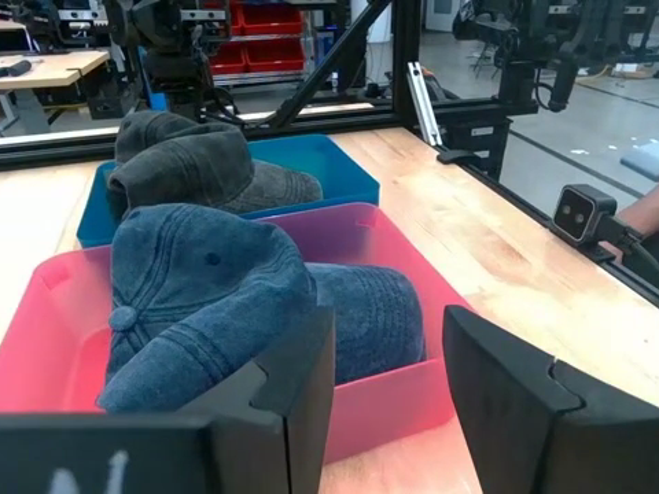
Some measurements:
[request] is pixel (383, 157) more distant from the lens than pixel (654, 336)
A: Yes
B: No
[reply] A
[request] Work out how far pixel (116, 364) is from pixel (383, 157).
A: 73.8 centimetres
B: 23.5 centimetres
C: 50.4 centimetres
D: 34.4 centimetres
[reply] C
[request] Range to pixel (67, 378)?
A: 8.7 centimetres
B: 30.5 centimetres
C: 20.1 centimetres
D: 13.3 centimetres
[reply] B
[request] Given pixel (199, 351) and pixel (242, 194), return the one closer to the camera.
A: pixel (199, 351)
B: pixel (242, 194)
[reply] A
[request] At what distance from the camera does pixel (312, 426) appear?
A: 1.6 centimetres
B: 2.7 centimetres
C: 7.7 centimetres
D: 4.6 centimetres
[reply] C
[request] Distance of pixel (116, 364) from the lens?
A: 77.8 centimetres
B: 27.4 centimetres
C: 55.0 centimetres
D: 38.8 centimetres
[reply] B
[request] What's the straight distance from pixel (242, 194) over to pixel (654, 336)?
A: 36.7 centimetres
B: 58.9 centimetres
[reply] A
